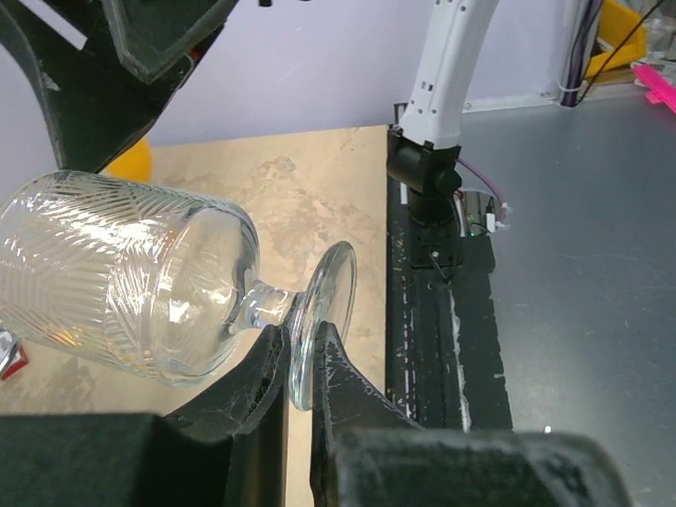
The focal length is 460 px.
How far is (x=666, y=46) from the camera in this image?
0.814 m

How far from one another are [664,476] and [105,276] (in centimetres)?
51.6

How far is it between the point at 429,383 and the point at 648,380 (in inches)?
8.98

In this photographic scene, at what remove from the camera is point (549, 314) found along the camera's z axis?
0.549 meters

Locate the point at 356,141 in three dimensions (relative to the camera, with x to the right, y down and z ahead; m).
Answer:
(0.032, -0.206, 0.841)

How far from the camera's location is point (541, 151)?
735mm

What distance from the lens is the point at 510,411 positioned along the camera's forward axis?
484 mm

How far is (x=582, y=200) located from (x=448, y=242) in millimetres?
205

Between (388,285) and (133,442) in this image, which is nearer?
(133,442)

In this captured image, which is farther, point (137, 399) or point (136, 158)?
point (136, 158)

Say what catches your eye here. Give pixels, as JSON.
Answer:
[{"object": "clear wine glass", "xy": [121, 277]}]

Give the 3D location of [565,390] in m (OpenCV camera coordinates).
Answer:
(0.243, 0.147, 0.489)

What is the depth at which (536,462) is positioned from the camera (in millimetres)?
31

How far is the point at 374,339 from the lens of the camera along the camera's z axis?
575 mm

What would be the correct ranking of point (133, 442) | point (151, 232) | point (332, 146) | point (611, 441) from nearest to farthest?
point (133, 442), point (151, 232), point (611, 441), point (332, 146)

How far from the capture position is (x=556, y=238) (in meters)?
0.621

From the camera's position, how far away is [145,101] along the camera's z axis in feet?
0.795

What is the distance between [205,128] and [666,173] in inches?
31.87
